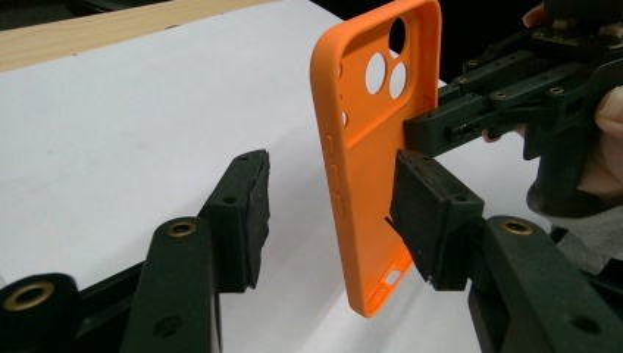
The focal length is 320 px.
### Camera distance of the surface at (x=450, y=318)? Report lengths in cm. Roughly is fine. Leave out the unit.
25

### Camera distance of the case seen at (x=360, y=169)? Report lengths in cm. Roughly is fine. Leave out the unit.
15

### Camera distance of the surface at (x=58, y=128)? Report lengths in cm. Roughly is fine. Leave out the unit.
26

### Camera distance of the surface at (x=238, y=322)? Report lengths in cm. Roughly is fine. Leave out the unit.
21

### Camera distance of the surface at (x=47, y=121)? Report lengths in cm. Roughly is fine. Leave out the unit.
26

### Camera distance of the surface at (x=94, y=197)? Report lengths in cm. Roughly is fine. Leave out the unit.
23

